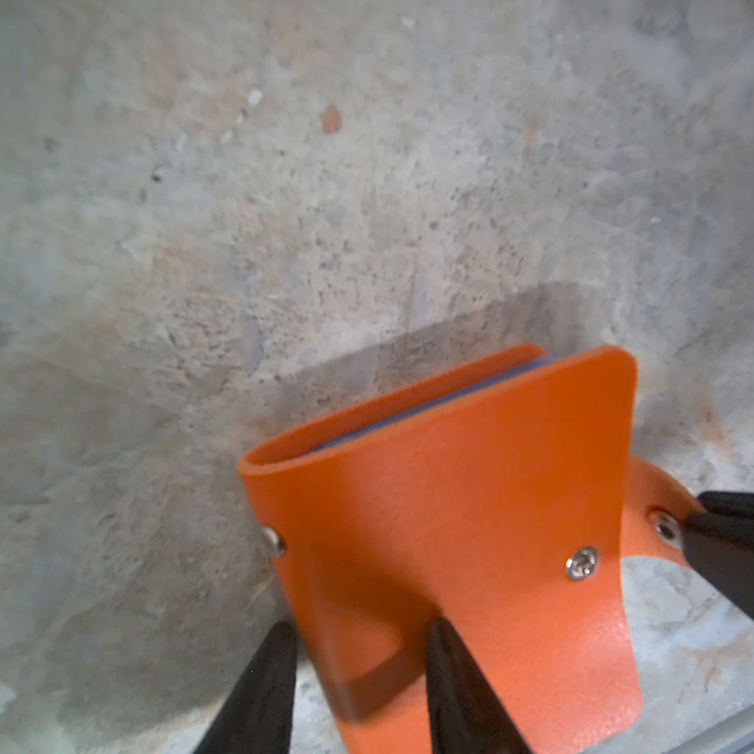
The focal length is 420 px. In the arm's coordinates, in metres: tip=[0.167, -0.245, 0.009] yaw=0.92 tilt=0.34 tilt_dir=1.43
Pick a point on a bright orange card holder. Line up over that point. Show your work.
Bright orange card holder: at (428, 519)
Spot straight below the gripper: (355, 645)
Error right in the image ≈ 0.011 m
Error up in the image ≈ 0.033 m
Image right, in the arm's axes = (cos(yaw), sin(yaw)) = (cos(0.92), sin(0.92)) = (0.606, 0.796)
Image up, in the arm's axes = (-sin(yaw), cos(yaw)) = (-0.796, 0.606)
Move = error right · image right + error up · image up = 0.011 · (0.606, 0.796) + 0.033 · (-0.796, 0.606) = (-0.020, 0.029) m
Goal = tip + move = (0.167, -0.245) + (-0.020, 0.029) = (0.147, -0.216) m
Length of the move = √((-0.020)² + 0.029²) = 0.035 m
Lined up to begin with (within 0.02 m)? 0.035 ≥ 0.02, so no
